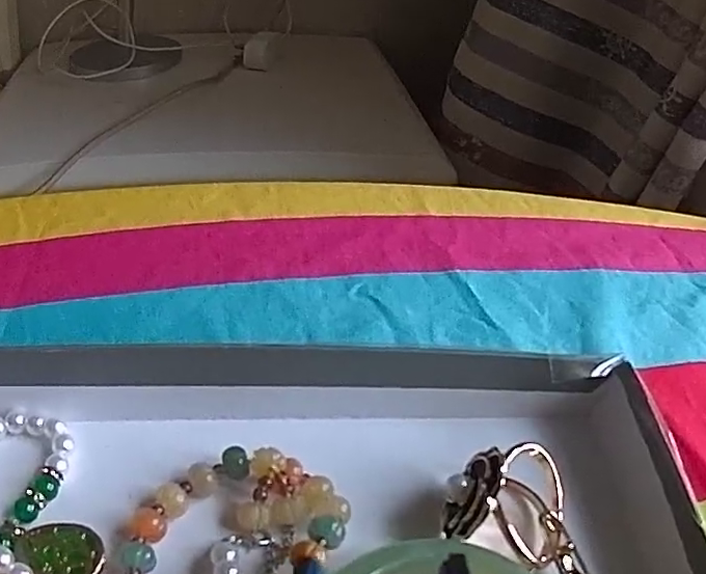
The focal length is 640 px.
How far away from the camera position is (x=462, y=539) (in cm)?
15.9

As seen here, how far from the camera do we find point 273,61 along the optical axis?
2.638 feet

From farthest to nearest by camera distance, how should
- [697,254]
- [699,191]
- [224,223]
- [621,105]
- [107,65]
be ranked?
[107,65] → [621,105] → [699,191] → [697,254] → [224,223]

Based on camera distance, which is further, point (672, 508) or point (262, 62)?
point (262, 62)

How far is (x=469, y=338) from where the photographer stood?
0.249 metres

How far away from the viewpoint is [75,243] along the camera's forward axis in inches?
10.19

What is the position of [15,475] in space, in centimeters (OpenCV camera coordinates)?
(-10.3, 5.2, 16.7)

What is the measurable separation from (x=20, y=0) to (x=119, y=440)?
85.6cm

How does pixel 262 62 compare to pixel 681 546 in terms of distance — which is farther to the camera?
pixel 262 62

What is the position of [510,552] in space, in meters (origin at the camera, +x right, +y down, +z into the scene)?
(0.042, 0.070, 0.157)

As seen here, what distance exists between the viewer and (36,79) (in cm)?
71.6

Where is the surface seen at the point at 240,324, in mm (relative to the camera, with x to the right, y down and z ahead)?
(-42, 13, 236)

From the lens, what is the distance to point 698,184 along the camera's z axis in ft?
1.751

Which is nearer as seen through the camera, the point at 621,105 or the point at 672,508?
the point at 672,508

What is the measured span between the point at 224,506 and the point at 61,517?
49 millimetres

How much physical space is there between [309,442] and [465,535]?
0.193 feet

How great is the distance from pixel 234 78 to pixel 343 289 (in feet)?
1.871

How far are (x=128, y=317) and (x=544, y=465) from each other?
0.157m

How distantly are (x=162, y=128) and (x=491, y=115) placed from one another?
35.2 cm

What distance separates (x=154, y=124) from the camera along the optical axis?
64.1cm

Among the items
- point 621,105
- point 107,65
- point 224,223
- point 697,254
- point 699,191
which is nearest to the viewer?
point 224,223

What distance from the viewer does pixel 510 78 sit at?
2.190 ft

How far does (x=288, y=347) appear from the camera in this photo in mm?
188
